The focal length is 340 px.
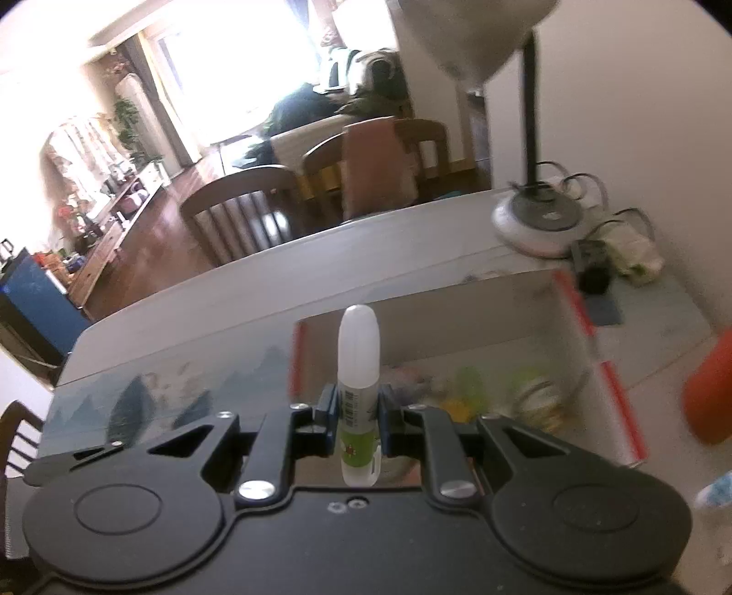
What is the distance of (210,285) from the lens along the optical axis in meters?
0.614

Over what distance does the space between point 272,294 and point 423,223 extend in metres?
0.281

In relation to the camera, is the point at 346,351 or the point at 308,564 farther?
the point at 346,351

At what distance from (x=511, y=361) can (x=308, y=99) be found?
2.174m

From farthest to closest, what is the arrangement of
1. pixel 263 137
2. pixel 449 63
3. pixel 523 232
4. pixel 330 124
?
1. pixel 263 137
2. pixel 330 124
3. pixel 523 232
4. pixel 449 63

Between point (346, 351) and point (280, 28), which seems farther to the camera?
point (280, 28)

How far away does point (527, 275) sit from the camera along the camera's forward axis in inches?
12.12

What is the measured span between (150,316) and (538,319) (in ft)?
2.269

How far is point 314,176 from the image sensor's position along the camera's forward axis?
94.2 cm

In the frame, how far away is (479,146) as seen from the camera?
231.7cm

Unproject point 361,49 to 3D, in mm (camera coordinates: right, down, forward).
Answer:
(12, -2240, 2268)

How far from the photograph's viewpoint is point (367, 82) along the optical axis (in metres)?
1.588

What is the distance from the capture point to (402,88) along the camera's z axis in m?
1.635

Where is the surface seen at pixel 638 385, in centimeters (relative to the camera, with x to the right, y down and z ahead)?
(31.6, 8.3, 28.3)

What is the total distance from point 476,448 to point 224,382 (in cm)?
43.2

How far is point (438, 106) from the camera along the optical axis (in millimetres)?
1739

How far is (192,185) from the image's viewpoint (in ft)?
11.845

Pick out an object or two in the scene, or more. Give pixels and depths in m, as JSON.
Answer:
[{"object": "green label", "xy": [357, 451], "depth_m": 0.121}, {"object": "box", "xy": [458, 321], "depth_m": 0.347}]
